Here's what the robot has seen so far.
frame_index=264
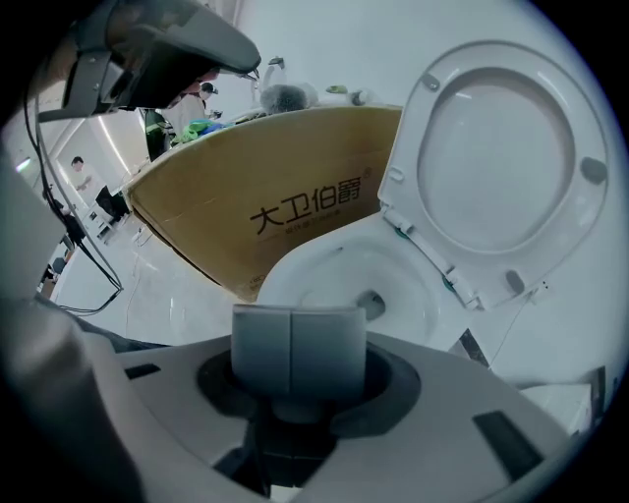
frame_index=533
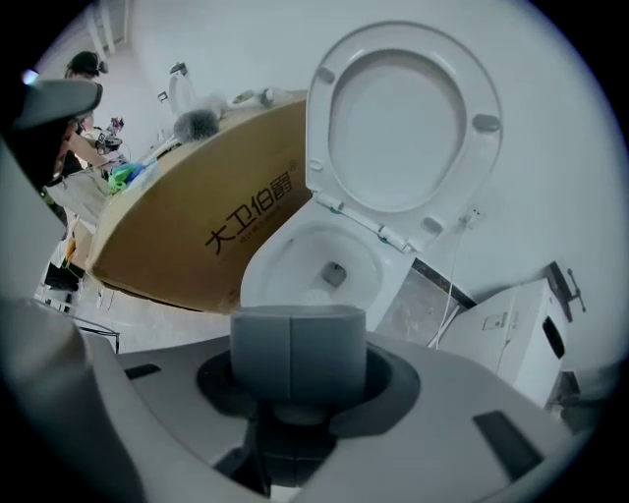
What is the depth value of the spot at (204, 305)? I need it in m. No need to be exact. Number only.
0.46
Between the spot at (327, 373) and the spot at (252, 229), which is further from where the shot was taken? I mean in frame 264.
spot at (252, 229)
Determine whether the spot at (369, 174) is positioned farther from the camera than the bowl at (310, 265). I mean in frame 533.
No.
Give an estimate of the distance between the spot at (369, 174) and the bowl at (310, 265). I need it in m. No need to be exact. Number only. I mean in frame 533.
0.34
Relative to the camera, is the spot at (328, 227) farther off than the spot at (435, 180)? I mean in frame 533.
Yes.
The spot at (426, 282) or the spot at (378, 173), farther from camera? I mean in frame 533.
spot at (426, 282)
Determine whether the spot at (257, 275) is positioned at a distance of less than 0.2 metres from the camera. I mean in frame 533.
No.
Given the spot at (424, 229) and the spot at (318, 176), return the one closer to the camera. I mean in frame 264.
spot at (424, 229)
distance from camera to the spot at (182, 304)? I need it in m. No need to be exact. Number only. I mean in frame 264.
0.70
